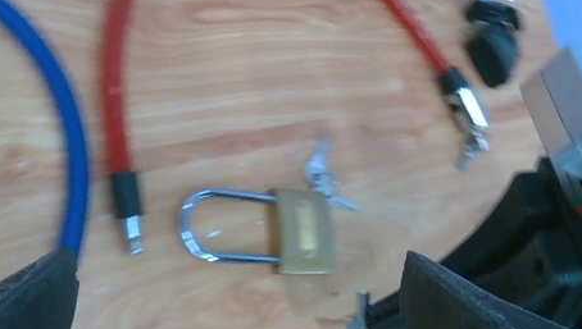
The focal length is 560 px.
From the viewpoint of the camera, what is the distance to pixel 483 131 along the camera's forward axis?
21.96 inches

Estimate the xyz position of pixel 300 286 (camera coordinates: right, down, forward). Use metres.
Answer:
(0.006, 0.083, 0.374)

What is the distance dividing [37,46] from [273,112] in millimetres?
167

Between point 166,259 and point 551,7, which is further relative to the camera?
point 551,7

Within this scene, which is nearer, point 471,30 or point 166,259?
point 166,259

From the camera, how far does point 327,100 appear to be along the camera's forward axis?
439 mm

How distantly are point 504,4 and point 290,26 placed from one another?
308 millimetres

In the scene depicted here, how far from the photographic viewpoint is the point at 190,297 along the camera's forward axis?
12.55 inches

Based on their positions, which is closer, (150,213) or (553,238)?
(553,238)

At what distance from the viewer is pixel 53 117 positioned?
295 mm

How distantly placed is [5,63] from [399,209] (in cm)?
31.0

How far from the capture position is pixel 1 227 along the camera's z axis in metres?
0.26

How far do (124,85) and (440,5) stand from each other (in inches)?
14.69

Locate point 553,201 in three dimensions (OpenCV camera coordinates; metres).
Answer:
(0.106, 0.016, 0.233)

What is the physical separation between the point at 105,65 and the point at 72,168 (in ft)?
0.21

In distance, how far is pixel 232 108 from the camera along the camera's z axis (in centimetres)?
37.7

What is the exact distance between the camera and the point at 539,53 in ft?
2.30

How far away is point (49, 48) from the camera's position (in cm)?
29.4

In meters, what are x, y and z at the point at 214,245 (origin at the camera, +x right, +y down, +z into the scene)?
(-0.048, 0.050, 0.339)

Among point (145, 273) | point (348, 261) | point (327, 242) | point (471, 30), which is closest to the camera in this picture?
point (145, 273)

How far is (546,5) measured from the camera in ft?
2.62

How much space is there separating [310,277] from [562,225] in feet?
0.61

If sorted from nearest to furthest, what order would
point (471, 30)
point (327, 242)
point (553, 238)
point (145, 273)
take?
point (553, 238), point (145, 273), point (327, 242), point (471, 30)
